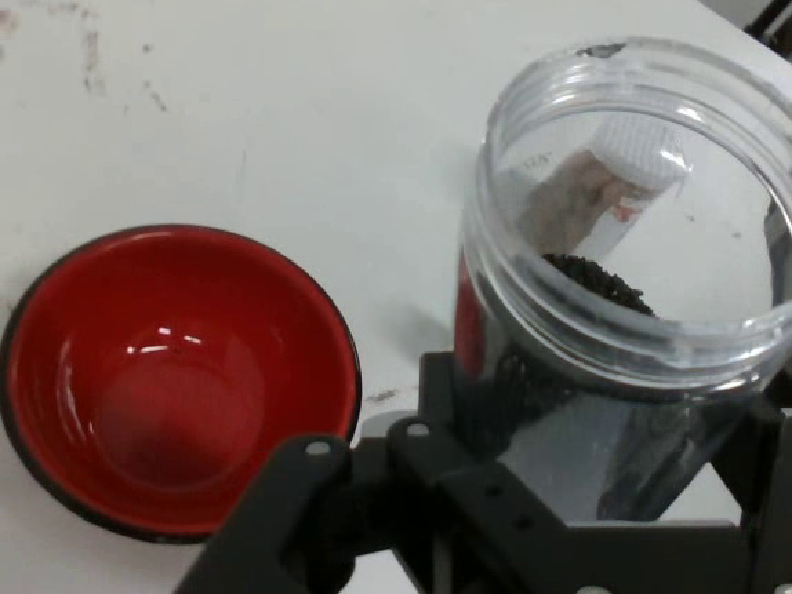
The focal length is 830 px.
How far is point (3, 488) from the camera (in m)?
0.378
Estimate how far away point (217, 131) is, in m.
0.525
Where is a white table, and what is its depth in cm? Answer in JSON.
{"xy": [305, 106], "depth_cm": 56.4}
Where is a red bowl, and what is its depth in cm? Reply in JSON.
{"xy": [153, 381], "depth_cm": 42.3}
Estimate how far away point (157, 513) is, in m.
0.358
